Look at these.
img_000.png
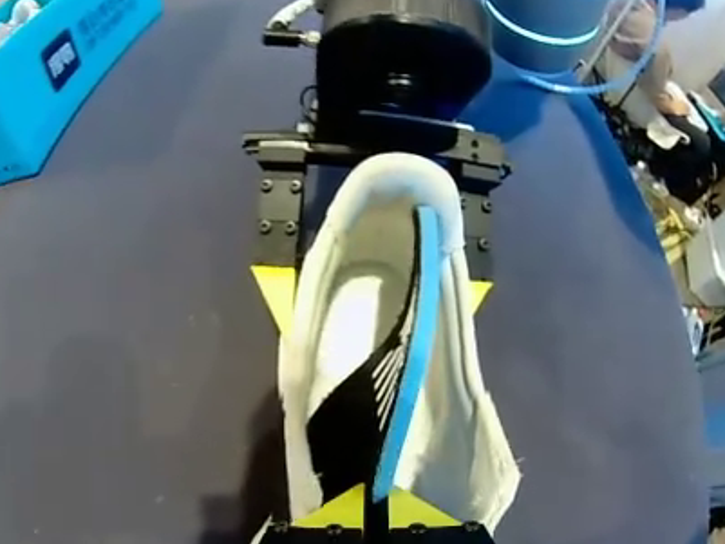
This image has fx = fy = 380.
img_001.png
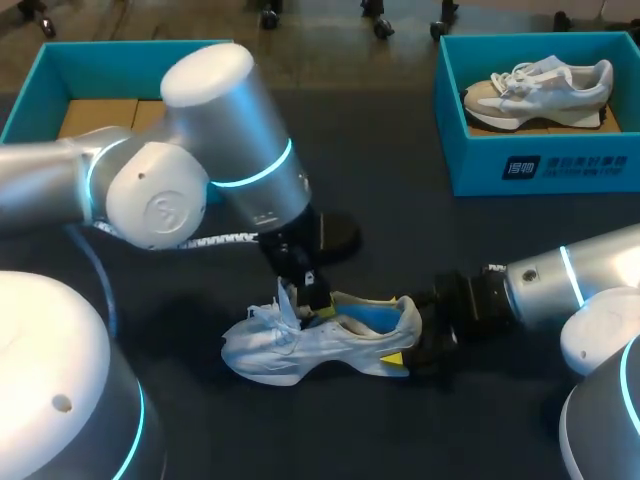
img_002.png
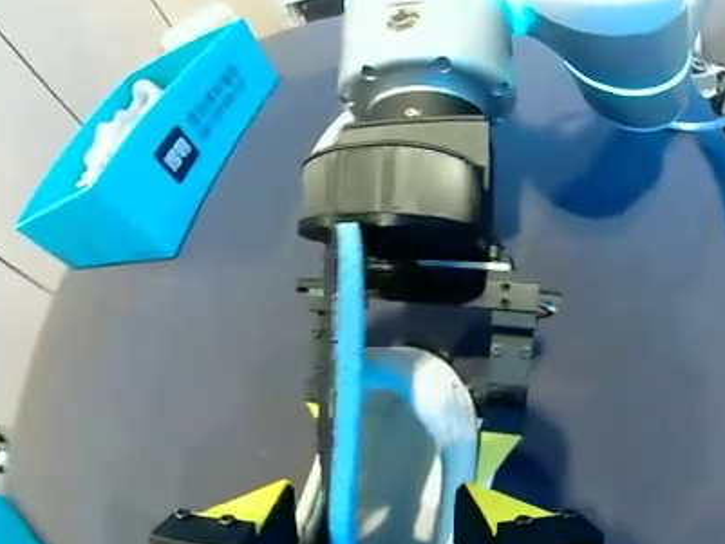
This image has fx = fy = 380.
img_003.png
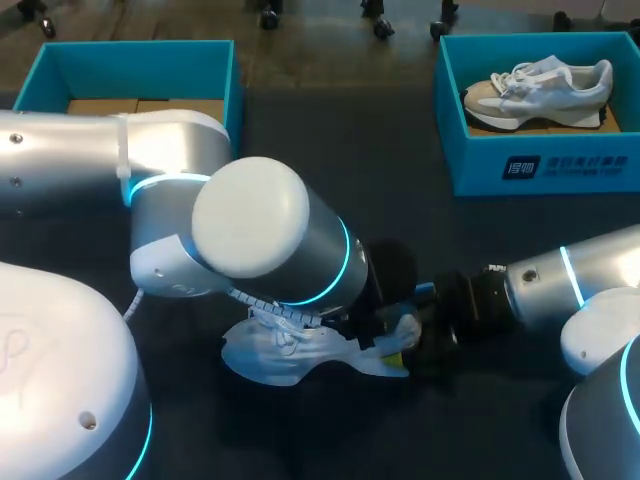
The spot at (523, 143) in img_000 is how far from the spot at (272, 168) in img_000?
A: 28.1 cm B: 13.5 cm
A
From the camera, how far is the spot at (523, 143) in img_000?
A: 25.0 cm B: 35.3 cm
B
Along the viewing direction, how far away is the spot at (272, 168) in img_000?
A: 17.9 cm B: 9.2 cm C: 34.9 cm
A
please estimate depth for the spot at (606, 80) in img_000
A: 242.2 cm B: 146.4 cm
B
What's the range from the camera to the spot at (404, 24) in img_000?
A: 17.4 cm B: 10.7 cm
B
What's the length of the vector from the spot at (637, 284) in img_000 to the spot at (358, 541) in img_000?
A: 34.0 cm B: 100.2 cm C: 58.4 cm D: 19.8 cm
A
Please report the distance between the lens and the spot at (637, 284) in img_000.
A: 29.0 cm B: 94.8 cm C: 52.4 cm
A
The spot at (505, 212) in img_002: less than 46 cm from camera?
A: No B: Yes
B
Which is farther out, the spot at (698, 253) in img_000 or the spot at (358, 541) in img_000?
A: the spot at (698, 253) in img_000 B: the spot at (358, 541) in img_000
A
